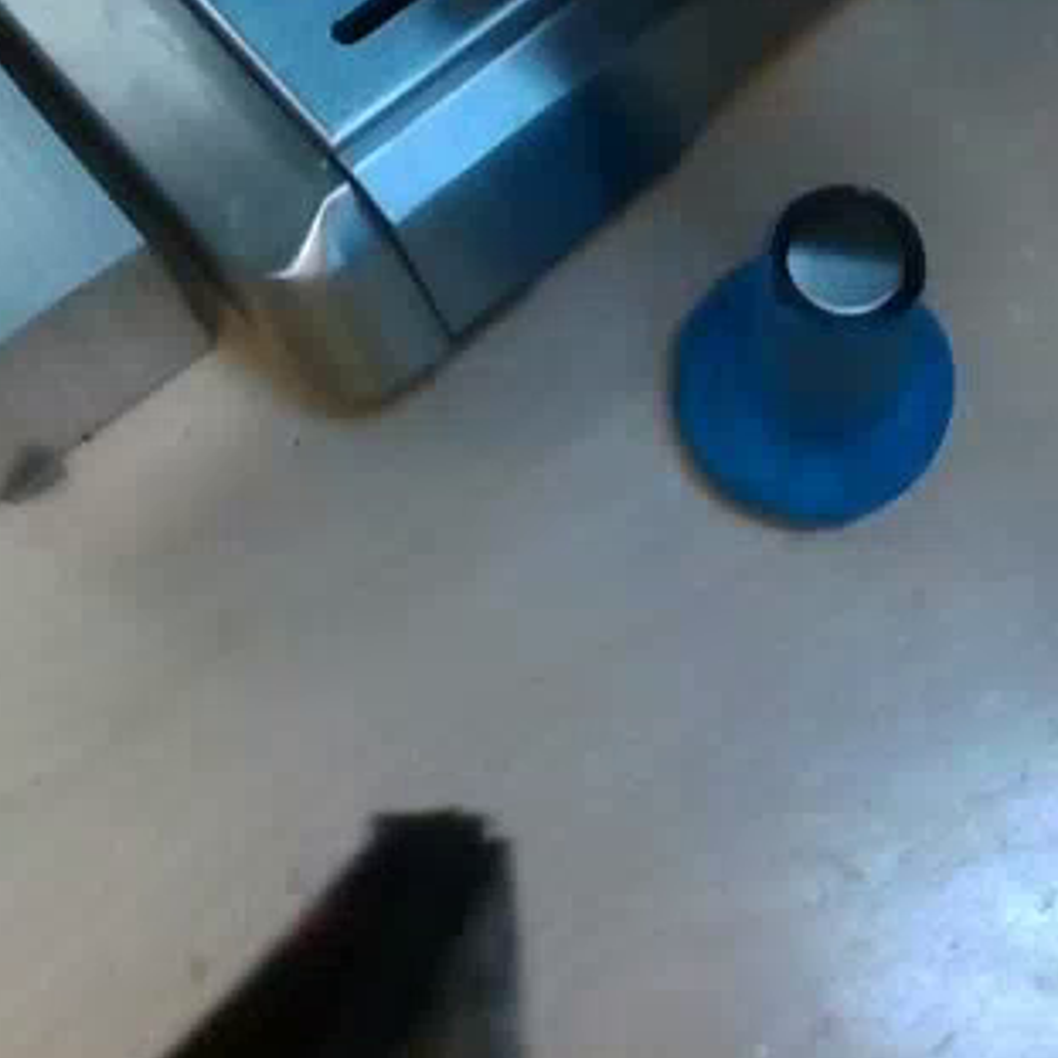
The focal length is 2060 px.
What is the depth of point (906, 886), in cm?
35.8
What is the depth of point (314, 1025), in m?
0.090
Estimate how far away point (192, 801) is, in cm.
35.7
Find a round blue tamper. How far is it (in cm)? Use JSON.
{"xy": [814, 362], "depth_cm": 32.2}
